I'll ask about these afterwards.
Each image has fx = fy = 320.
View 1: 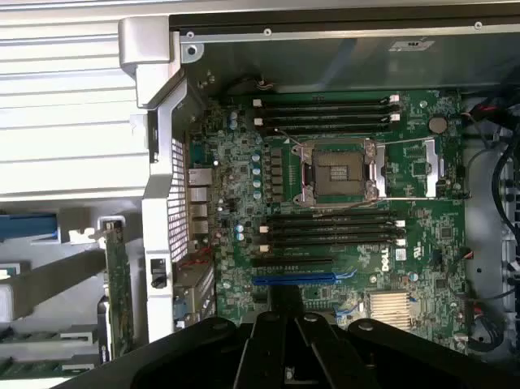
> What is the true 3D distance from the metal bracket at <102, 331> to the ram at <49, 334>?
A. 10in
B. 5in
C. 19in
B. 5in
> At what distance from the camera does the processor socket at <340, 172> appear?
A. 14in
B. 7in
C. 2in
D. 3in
A. 14in
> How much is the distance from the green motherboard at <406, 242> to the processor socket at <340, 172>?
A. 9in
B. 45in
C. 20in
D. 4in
D. 4in
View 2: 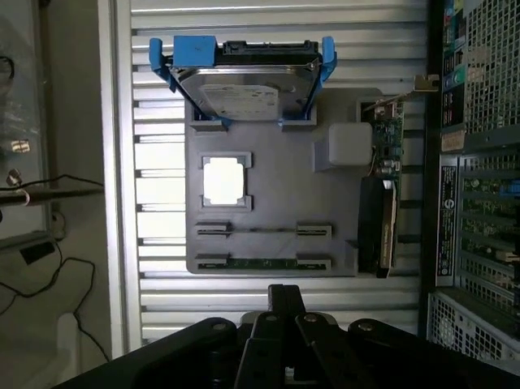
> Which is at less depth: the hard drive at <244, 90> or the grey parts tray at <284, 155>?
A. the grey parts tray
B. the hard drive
B. the hard drive
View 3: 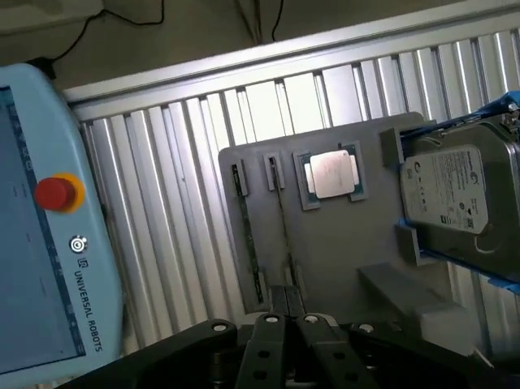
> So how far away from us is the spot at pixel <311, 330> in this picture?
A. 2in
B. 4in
B. 4in
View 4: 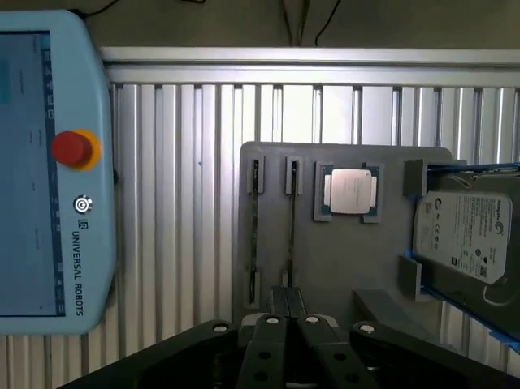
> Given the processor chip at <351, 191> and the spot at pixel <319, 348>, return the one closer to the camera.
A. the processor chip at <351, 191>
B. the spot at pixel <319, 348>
B. the spot at pixel <319, 348>
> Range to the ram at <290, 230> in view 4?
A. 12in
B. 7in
A. 12in
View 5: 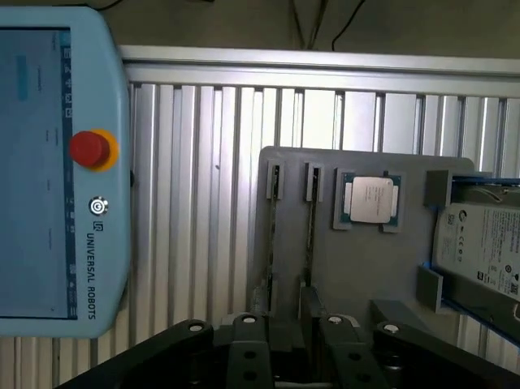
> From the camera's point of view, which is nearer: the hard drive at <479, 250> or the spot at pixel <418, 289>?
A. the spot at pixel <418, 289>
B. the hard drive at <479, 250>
B. the hard drive at <479, 250>
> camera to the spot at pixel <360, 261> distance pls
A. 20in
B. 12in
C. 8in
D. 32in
B. 12in
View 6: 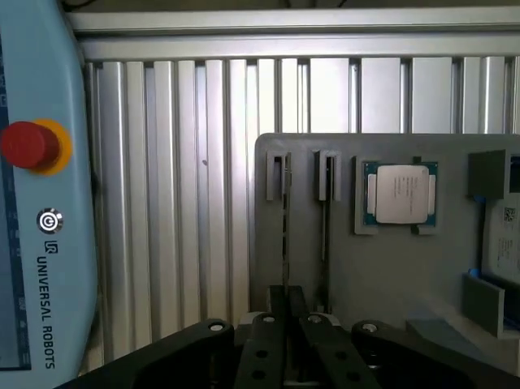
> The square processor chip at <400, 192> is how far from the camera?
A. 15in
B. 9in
B. 9in
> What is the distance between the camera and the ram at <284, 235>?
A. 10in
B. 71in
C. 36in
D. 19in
A. 10in
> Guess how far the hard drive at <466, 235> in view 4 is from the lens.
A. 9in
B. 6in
A. 9in
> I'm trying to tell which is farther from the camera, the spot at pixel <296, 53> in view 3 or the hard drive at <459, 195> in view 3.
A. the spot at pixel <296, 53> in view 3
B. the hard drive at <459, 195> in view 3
A. the spot at pixel <296, 53> in view 3
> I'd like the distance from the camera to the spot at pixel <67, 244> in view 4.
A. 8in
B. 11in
B. 11in
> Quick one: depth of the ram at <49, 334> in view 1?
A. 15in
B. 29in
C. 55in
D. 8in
A. 15in
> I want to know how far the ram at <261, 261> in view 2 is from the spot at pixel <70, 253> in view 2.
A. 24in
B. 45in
B. 45in
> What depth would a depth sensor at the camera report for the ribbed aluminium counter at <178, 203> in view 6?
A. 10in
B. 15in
A. 10in
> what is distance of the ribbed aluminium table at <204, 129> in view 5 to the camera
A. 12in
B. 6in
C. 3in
A. 12in
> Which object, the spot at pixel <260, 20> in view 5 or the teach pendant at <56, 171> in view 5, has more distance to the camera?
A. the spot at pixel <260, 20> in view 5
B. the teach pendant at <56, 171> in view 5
A. the spot at pixel <260, 20> in view 5
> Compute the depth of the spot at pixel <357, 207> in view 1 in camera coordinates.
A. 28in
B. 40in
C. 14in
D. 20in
C. 14in
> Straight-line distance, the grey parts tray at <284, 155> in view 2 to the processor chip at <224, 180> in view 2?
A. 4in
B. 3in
B. 3in
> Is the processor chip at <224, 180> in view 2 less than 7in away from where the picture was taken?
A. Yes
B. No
B. No
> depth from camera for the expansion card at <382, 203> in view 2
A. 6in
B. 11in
B. 11in
